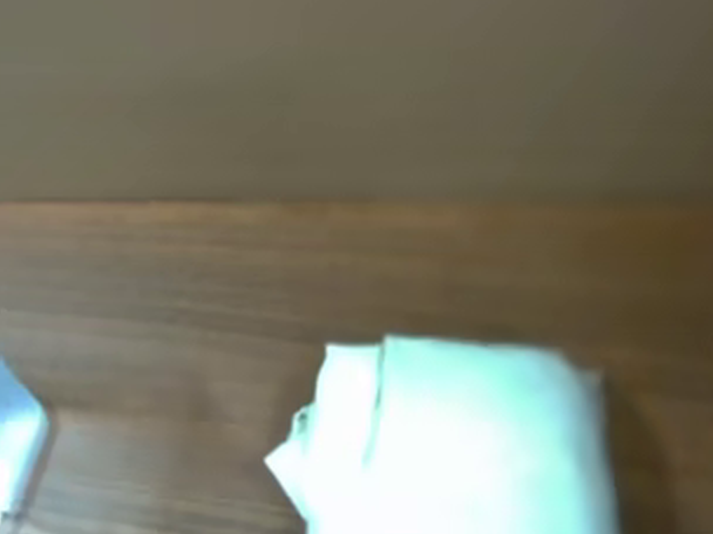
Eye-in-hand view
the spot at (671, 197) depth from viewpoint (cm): 46.5
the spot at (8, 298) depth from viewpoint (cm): 51.1
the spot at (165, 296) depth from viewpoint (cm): 48.9
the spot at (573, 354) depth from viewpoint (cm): 42.0
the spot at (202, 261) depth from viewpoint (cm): 49.9
